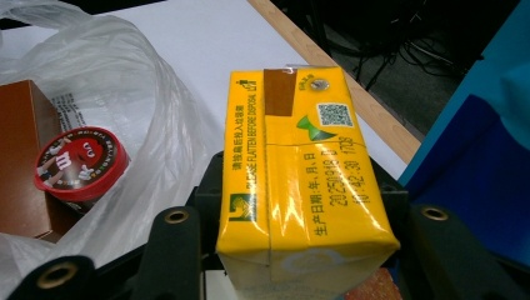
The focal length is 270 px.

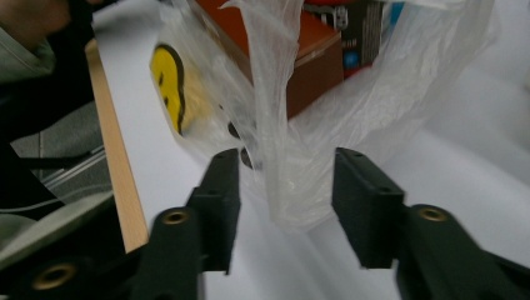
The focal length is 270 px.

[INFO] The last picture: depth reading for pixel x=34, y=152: 137.1 centimetres
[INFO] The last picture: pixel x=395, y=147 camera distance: 16.1 centimetres
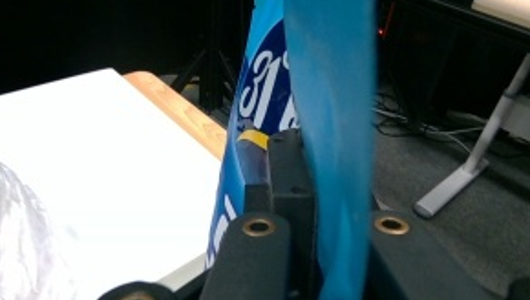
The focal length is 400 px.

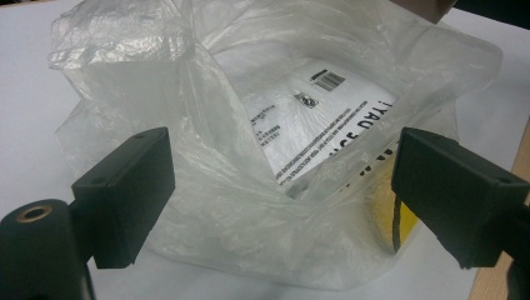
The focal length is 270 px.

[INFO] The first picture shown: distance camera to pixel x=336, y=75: 8.8 centimetres
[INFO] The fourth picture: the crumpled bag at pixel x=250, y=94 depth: 25.5 centimetres
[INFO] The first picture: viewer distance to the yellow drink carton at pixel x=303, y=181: 7.0 centimetres
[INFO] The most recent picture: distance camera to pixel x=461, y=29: 44.9 centimetres
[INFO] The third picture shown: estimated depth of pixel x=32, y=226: 29.9 centimetres
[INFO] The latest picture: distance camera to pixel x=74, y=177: 17.3 centimetres
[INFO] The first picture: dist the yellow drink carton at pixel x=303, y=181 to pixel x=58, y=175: 22.0 centimetres
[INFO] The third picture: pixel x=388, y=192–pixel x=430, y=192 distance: 15.1 centimetres
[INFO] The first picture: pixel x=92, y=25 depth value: 26.6 centimetres
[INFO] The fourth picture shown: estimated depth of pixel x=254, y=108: 24.0 centimetres
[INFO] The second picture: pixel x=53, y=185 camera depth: 121.0 centimetres
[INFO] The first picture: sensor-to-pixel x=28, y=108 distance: 26.7 centimetres
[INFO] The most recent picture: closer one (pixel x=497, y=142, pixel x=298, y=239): Pixel x=298, y=239
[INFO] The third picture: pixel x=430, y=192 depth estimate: 147.7 centimetres
